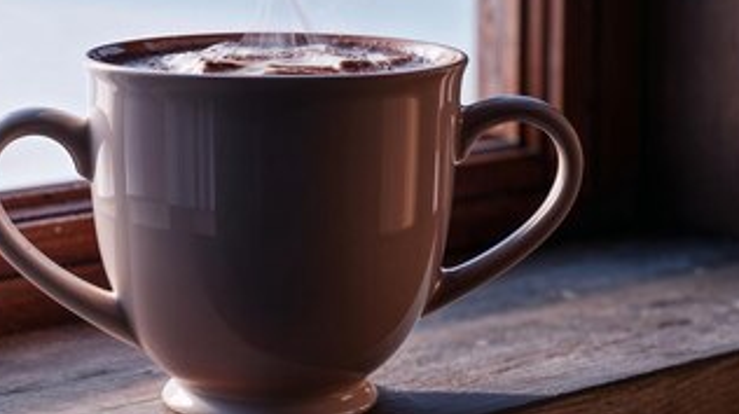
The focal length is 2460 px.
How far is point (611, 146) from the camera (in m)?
0.792
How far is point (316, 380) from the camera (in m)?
0.585
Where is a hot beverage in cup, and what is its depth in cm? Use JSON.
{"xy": [272, 214], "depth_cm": 55.8}
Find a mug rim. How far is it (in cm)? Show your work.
Position in the image: (211, 38)
Edge pixels: (90, 57), (468, 57)
Span in the image = 468 − 90 = 378 px
Real span ≈ 9.1 cm
Depth = focal length × real span ÷ span in the image = 2460 × 9.1 ÷ 378 = 59.2 cm
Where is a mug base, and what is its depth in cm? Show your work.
Position in the image: (270, 408)
Edge pixels: (164, 403), (368, 408)
Span in the image = √((368 − 164)² + (408 − 403)²) = 204 px
Real span ≈ 4.9 cm
Depth = focal length × real span ÷ span in the image = 2460 × 4.9 ÷ 204 = 59.1 cm
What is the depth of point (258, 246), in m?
0.560
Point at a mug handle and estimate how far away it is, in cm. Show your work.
Position in the image: (17, 242)
Edge pixels: (5, 118), (120, 340)
Span in the image = √((120 − 5)² + (340 − 118)²) = 250 px
Real span ≈ 6.0 cm
Depth = focal length × real span ÷ span in the image = 2460 × 6.0 ÷ 250 = 59.0 cm
